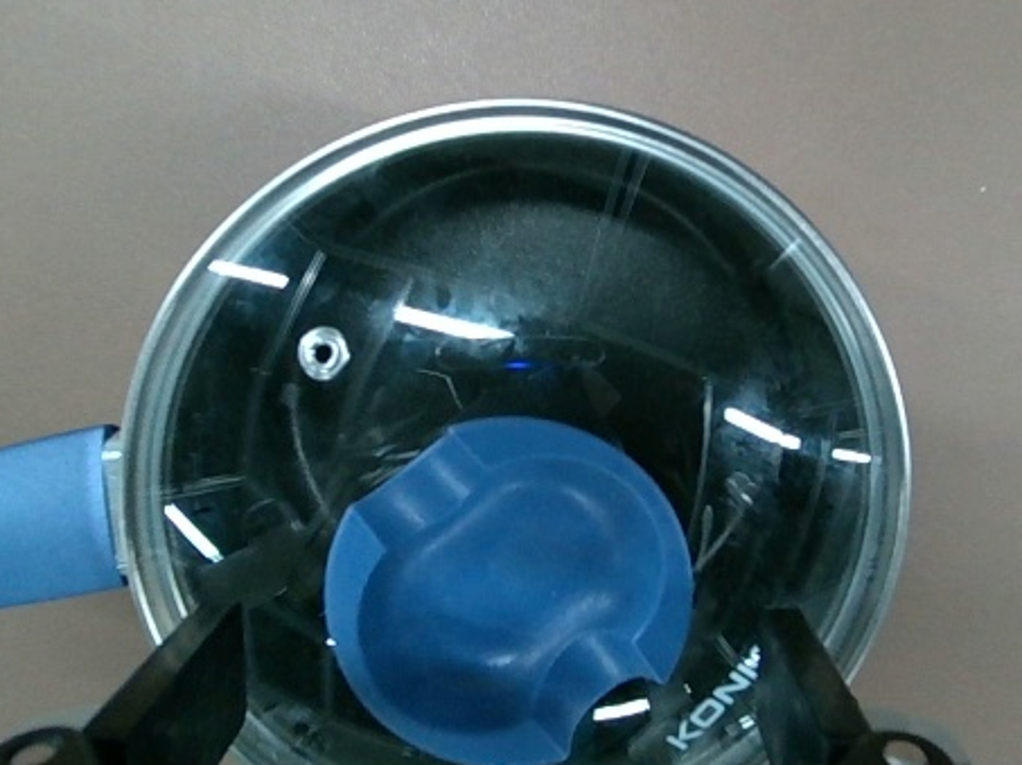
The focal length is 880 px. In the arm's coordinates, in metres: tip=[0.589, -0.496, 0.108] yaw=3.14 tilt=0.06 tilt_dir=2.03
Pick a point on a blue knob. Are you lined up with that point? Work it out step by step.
Blue knob: at (506, 592)
Where the gripper would land: (504, 624)
Offset right in the image ≈ 0.002 m
Offset up in the image ≈ 0.015 m
Image right, in the arm's axes = (cos(yaw), sin(yaw)) = (cos(3.14), sin(3.14)) = (-1.000, 0.002)
Image up, in the arm's axes = (-sin(yaw), cos(yaw)) = (-0.002, -1.000)
Move = offset right × image right + offset up × image up = 0.002 × (-1.000, 0.002) + 0.015 × (-0.002, -1.000) = (-0.002, -0.015) m
New position = tip + move = (0.589, -0.496) + (-0.002, -0.015) = (0.587, -0.511) m
Length of the move = √((-0.002)² + (-0.015)²) = 0.015 m
Lined up (within 0.02 m)? 0.015 < 0.02, so yes
